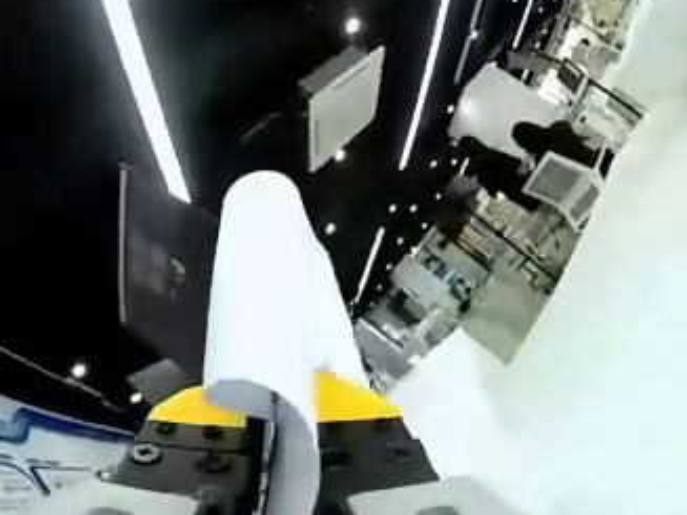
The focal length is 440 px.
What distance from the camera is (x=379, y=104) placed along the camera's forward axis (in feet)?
14.281

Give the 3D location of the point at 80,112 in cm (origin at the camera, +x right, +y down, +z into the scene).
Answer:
(-143.9, -76.5, 202.9)

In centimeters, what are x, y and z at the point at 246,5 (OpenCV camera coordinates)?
(-56.9, -155.6, 237.6)

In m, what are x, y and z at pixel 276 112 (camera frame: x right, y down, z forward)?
(-0.516, -1.132, 3.303)

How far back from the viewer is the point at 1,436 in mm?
1987

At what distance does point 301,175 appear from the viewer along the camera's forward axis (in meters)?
4.178

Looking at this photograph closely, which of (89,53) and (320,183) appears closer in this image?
(89,53)

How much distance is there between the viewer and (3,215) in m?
2.043

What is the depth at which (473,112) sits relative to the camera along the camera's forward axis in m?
5.736

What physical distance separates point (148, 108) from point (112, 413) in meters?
4.036

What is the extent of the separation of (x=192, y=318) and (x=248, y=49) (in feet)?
7.320

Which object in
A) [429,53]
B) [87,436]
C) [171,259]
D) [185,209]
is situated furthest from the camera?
[429,53]

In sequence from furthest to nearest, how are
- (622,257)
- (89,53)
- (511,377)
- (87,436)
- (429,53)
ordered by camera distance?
(429,53), (87,436), (89,53), (511,377), (622,257)

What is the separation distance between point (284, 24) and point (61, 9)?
5.180 ft

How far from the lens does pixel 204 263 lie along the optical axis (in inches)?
35.39

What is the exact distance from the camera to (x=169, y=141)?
2.236 metres

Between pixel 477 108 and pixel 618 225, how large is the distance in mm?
5630

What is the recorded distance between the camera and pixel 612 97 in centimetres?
302.3

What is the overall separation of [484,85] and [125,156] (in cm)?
509.0

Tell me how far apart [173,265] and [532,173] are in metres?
2.559

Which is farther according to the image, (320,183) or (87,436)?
(320,183)

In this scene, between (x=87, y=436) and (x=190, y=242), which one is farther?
(x=87, y=436)

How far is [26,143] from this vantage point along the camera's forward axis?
1.881 metres
